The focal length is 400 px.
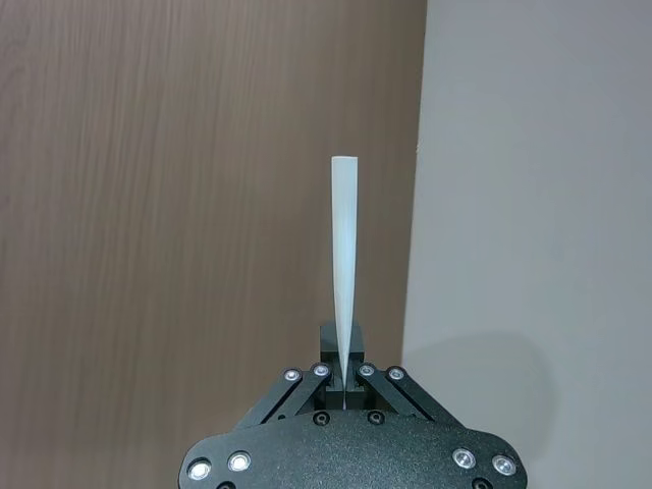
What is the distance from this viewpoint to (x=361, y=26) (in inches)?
20.69

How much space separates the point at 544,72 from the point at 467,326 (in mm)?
343

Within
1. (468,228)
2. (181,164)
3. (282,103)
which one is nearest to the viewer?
(181,164)

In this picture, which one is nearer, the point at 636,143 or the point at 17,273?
the point at 17,273

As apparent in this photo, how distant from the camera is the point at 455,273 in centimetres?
58.1

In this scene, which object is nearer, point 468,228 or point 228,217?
point 228,217

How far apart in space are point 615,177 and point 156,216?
46.9 centimetres

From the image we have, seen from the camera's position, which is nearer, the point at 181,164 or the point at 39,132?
the point at 39,132

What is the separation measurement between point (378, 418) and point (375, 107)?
0.500m

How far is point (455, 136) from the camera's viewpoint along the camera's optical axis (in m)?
0.587

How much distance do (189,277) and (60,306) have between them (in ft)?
0.327

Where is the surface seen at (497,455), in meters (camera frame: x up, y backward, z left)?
(-0.061, -0.111, -0.048)

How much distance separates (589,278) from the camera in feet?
1.445

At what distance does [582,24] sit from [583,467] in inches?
19.61

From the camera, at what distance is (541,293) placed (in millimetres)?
474

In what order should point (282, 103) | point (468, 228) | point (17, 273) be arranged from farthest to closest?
point (468, 228) > point (282, 103) > point (17, 273)

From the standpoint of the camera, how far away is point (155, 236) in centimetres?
33.7

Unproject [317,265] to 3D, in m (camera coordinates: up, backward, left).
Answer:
(-0.033, -0.499, 0.013)

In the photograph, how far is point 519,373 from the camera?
1.583 ft

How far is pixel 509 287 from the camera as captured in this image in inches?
19.97

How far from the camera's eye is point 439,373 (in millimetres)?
588

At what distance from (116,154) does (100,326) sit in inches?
5.36

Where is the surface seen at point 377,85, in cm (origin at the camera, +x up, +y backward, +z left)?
(21.7, -56.6, -7.0)
